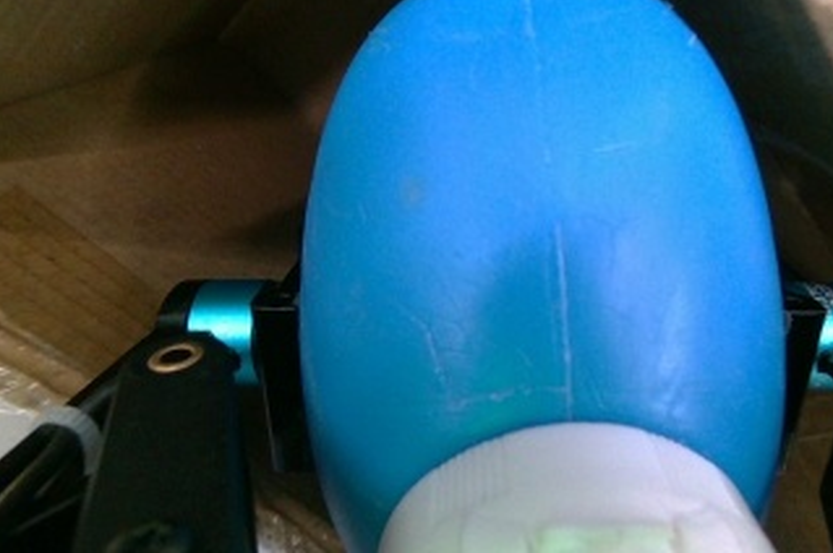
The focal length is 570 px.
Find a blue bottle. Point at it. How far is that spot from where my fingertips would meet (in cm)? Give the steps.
Where the fingertips would meet: at (510, 277), depth ≈ 11.4 cm
Blue bottle: at (541, 290), depth ≈ 6.8 cm
Ahead = object depth - fingertip depth = 6.8 - 11.4 = -4.6 cm
Right of the fingertips ≈ 0.0 cm
Down from the fingertips ≈ -0.1 cm
Total distance = sqrt(ahead^2 + right^2 + down^2) = sqrt((-4.6)^2 + 0.0^2 + (-0.1)^2) = 4.6 cm
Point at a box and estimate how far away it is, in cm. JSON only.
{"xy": [82, 69], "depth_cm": 10.5}
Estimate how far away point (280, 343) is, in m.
0.086
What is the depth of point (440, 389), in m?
0.068
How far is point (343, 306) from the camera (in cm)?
7.3
